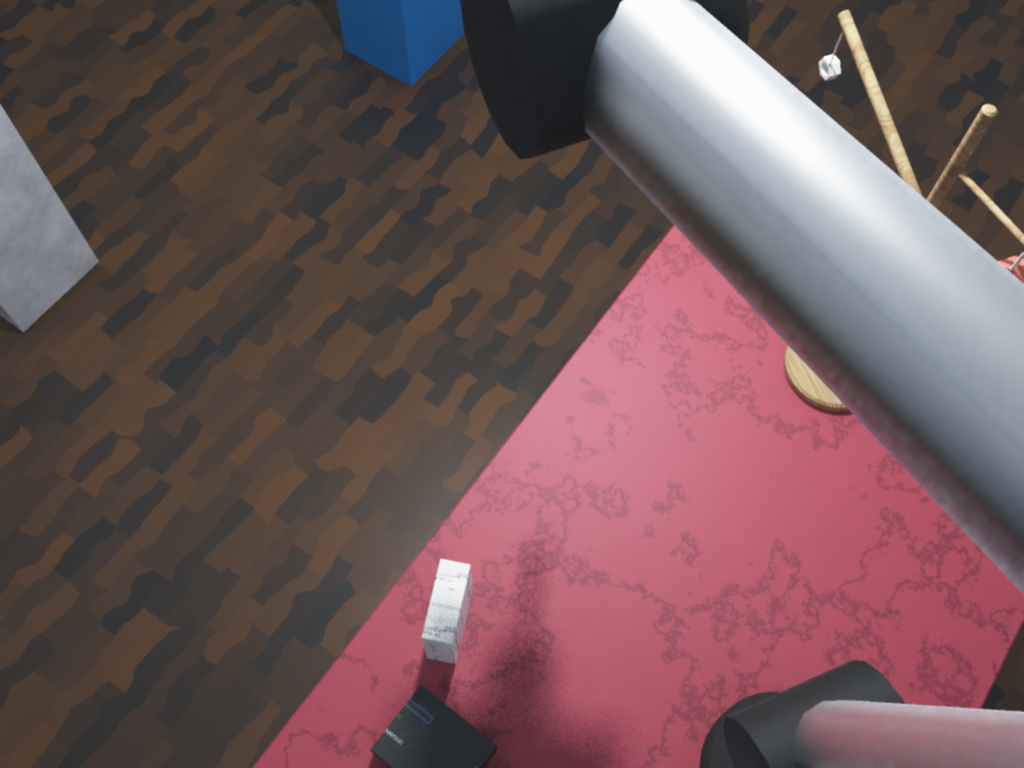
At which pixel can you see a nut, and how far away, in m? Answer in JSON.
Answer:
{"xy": [828, 68], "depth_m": 0.960}

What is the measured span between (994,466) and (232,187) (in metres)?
1.883

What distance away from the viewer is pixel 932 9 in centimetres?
228.4

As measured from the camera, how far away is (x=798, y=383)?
1.107 meters

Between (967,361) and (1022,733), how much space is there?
0.763 feet

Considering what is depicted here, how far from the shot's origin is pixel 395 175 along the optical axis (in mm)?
2065

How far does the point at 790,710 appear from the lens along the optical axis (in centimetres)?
77.7

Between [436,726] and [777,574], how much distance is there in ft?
1.201

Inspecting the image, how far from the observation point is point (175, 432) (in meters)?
1.808

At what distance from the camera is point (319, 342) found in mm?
1891

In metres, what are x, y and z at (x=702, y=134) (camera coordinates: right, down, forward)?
(0.082, -0.108, 0.445)

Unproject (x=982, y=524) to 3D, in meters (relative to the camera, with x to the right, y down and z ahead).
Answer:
(0.169, 0.051, 0.371)

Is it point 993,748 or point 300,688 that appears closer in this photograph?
point 993,748

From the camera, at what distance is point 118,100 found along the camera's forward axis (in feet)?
7.042

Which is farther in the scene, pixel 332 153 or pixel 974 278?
pixel 332 153

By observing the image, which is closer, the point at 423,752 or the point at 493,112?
the point at 493,112

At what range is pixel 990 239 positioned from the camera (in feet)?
6.587

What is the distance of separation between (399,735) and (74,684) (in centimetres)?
91.2
